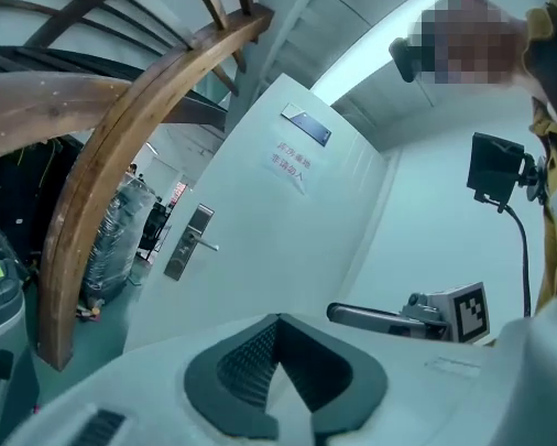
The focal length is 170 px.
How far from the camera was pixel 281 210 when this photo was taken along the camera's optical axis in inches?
30.72

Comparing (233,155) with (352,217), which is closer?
(233,155)

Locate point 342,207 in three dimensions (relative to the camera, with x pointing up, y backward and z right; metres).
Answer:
(0.089, -0.896, 0.358)

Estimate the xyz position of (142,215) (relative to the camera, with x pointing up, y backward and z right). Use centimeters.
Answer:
(8.1, -110.0, -108.0)

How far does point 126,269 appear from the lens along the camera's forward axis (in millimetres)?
1151

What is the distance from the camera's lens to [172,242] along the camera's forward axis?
61.4 centimetres

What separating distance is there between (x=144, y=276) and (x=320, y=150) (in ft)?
8.478

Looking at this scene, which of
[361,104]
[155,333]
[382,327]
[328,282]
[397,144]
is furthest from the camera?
[361,104]

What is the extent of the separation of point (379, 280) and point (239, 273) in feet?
2.221

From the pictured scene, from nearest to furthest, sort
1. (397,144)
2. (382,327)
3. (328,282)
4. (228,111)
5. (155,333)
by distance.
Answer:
(382,327), (155,333), (328,282), (397,144), (228,111)

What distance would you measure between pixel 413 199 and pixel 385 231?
238 millimetres

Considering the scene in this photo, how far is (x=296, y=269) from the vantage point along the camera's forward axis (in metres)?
0.794

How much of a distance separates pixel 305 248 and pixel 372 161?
740 millimetres

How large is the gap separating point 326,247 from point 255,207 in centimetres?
42.0

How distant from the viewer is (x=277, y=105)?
0.787 metres

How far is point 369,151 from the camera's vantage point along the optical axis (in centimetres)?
98.6

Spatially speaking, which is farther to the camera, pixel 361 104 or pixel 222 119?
pixel 222 119

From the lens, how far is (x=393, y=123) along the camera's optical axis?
118.5cm

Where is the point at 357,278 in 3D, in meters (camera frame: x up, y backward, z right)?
(-0.293, -0.827, 0.430)

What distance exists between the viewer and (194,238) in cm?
64.1

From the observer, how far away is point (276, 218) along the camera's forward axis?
773 mm

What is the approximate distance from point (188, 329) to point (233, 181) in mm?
714

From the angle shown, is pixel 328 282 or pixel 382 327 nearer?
pixel 382 327
